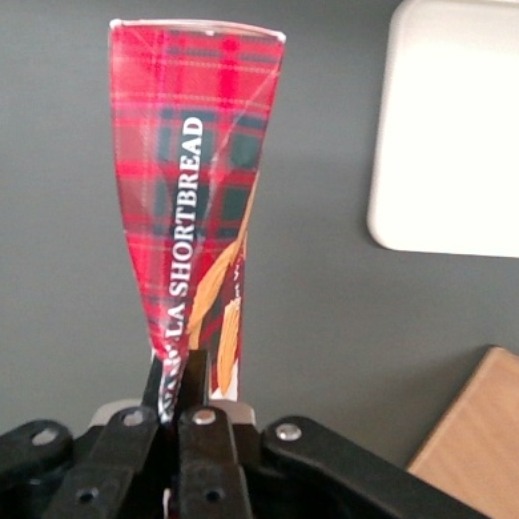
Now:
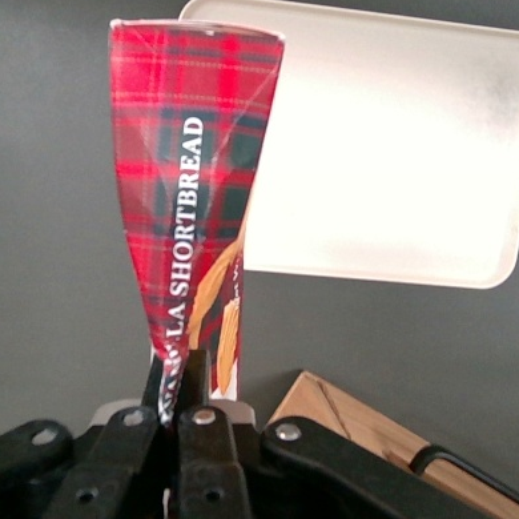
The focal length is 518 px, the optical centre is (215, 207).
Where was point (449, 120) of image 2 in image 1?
out of view
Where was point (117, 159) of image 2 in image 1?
moved
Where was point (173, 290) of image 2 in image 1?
moved
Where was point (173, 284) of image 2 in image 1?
moved
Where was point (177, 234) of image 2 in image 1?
moved
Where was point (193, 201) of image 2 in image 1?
moved
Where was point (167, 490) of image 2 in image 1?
on the gripper
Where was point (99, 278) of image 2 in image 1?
[309, 263]
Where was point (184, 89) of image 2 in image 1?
moved
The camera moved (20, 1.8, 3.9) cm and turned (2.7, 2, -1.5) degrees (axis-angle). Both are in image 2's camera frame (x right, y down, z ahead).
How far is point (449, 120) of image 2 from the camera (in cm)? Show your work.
In image 1: out of view, so can't triangulate
Depth by eye ≈ 52.2 cm
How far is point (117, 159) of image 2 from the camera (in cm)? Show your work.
In image 1: it moved, so can't triangulate
Depth by eye ≈ 12.4 cm
